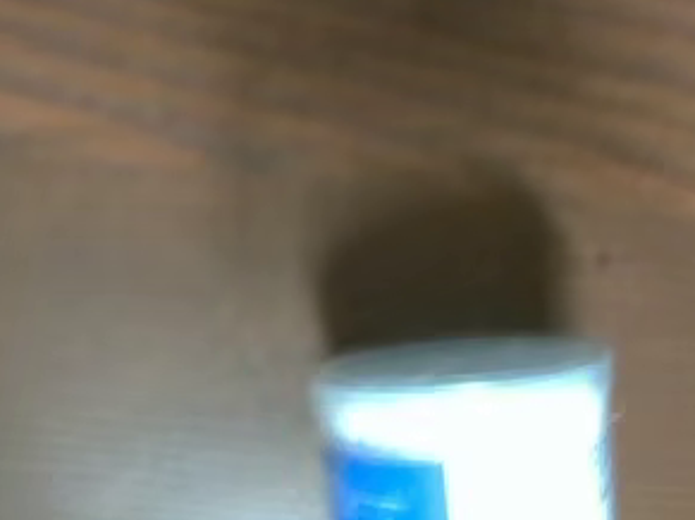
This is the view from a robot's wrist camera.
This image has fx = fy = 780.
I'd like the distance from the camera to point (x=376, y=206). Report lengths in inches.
That's 9.8 in.

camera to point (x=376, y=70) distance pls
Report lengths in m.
Roughly 0.249 m.

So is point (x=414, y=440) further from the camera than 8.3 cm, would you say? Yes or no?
Yes.

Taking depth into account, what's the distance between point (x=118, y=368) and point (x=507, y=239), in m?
I'd say 0.130 m.

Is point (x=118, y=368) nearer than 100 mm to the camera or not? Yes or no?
No.

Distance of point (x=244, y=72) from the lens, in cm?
Close to 24.6 cm.

